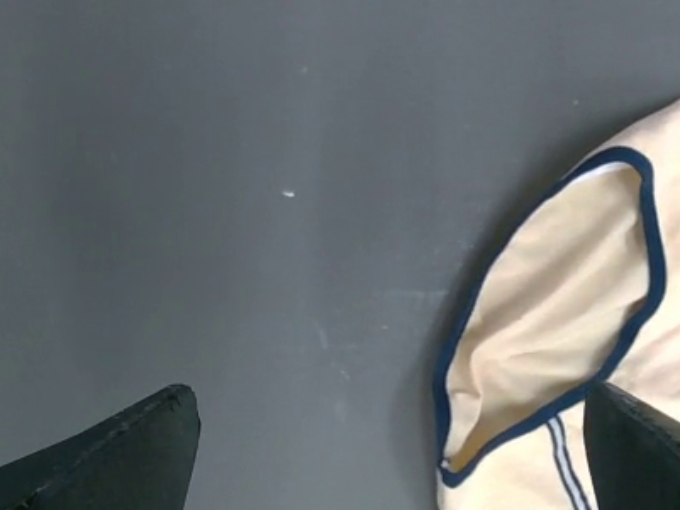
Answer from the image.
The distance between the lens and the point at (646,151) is 29.4 cm.
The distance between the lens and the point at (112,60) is 26.3 cm.
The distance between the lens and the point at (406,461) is 29.8 cm.
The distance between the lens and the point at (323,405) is 29.0 cm.
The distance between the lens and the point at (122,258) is 27.1 cm.
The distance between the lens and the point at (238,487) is 28.7 cm.
